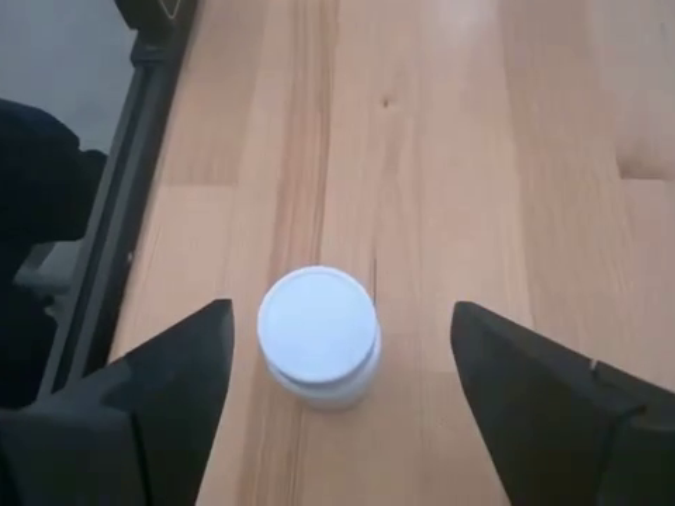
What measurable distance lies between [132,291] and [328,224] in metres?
0.102

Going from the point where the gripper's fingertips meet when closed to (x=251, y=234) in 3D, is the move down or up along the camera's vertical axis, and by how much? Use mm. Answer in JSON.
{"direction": "up", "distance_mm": 28}

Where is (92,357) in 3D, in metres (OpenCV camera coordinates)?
(-0.114, 0.049, 0.203)

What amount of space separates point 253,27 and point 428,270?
0.199 m

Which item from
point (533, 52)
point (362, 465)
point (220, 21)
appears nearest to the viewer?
point (362, 465)

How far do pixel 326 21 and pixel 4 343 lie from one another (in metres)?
0.456

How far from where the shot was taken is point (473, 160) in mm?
240

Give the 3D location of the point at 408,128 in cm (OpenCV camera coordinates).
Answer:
(3.8, -6.7, 25.1)

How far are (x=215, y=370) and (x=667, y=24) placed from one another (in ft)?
1.036

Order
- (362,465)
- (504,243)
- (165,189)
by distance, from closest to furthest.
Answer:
(362,465)
(504,243)
(165,189)

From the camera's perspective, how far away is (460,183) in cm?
23.5

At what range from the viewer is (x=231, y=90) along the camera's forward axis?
272mm

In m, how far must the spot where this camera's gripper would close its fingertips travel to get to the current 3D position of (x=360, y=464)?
0.098

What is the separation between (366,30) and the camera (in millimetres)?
286

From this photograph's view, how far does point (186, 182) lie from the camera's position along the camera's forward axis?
9.65 inches

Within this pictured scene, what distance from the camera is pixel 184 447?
0.243 feet

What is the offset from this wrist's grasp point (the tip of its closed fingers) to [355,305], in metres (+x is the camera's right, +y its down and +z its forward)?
(0.003, -0.003, 0.027)

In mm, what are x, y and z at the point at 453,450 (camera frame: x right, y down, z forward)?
(45, 77, 183)

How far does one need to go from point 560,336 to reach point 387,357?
2.87 inches

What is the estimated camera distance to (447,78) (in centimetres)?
26.5

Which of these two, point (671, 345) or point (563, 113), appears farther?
point (563, 113)

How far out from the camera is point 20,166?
0.482 meters

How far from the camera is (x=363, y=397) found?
19.3cm

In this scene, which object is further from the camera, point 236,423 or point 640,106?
point 640,106

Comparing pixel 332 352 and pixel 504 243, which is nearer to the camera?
pixel 332 352

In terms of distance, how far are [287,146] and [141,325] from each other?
0.395 ft

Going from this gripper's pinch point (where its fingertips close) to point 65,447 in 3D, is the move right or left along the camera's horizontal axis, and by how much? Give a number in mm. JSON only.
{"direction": "left", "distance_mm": 27}
